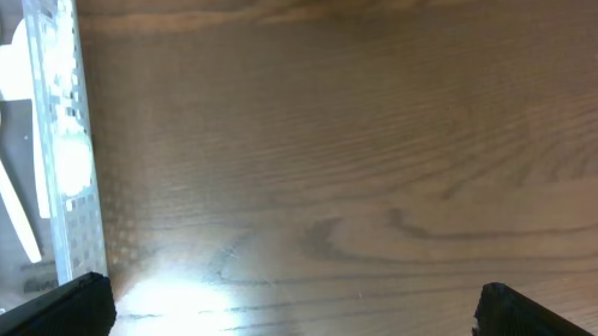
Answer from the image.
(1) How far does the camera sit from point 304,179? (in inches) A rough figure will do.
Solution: Approximately 14 inches
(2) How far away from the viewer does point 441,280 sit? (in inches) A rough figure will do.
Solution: Approximately 15 inches
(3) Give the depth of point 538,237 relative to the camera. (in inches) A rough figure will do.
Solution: Approximately 15 inches
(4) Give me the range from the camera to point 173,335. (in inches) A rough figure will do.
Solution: Approximately 14 inches
